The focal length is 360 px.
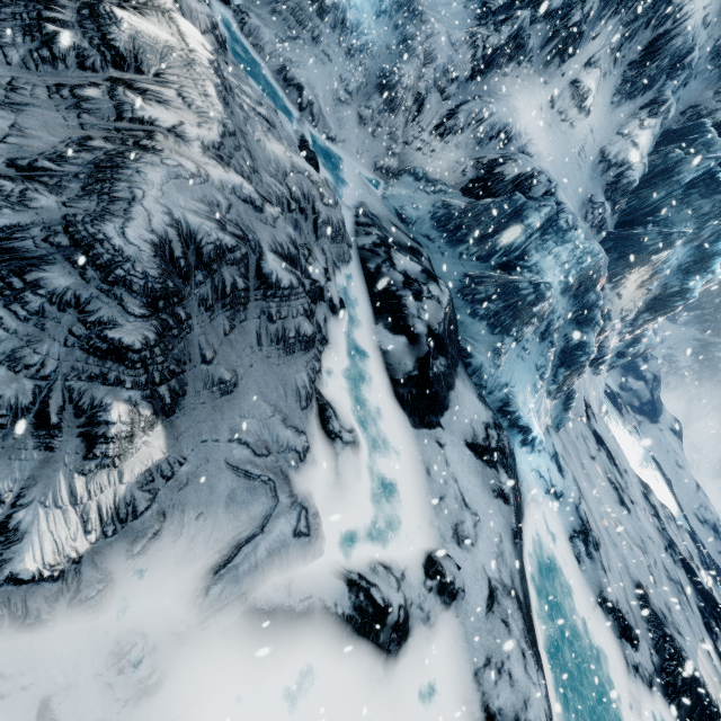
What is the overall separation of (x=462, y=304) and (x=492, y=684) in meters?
10.6

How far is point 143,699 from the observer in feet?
11.1

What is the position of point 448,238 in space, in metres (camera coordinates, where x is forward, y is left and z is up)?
(14.73, -3.61, 4.99)

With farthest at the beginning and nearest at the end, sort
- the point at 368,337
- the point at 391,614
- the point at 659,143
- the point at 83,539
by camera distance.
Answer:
the point at 659,143, the point at 368,337, the point at 391,614, the point at 83,539

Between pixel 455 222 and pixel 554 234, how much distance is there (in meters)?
4.15

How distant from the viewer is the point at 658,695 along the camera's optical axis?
12.3 metres

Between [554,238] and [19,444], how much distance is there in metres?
17.0

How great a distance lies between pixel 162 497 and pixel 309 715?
3339 mm

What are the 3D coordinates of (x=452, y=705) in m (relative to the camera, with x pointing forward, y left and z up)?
(6.01, -1.53, -5.76)

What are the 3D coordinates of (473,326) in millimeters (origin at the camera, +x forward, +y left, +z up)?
(13195, -4144, 1258)

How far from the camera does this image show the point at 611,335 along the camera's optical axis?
27875mm

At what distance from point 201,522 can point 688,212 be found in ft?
113

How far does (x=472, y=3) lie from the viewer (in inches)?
742

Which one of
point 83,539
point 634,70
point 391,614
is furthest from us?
point 634,70

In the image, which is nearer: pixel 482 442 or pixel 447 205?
pixel 482 442

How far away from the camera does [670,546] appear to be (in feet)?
74.8

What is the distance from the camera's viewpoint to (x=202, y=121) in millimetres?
5617

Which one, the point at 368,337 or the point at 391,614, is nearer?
the point at 391,614

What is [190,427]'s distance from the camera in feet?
14.7

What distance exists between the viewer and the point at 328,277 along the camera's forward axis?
8.22 meters

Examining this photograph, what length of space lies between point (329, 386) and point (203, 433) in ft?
9.93

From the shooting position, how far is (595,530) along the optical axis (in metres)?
14.1

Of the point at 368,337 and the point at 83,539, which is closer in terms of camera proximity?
the point at 83,539
